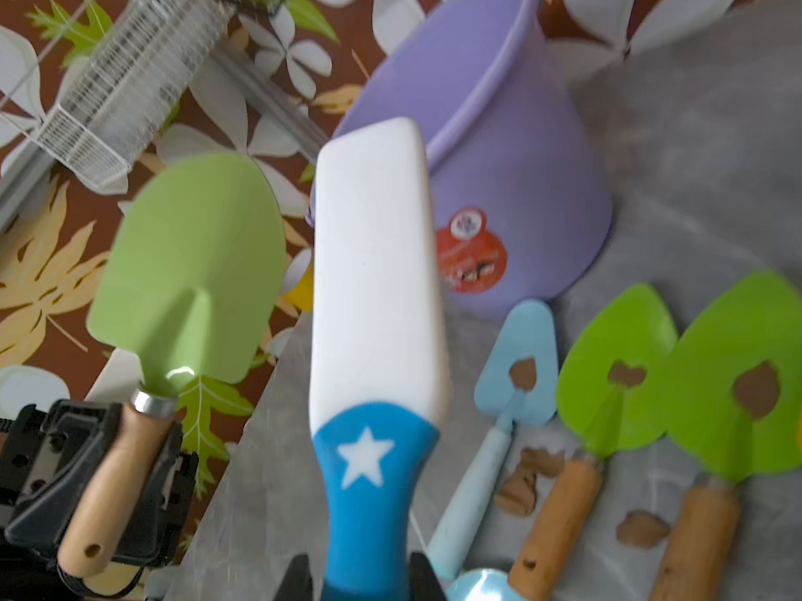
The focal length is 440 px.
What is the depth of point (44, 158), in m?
0.550
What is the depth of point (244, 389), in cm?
73.0
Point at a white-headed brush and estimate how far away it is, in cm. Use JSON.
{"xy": [373, 266], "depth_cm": 11.2}
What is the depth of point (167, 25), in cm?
51.2
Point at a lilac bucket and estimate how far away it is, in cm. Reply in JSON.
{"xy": [508, 164], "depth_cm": 27.7}
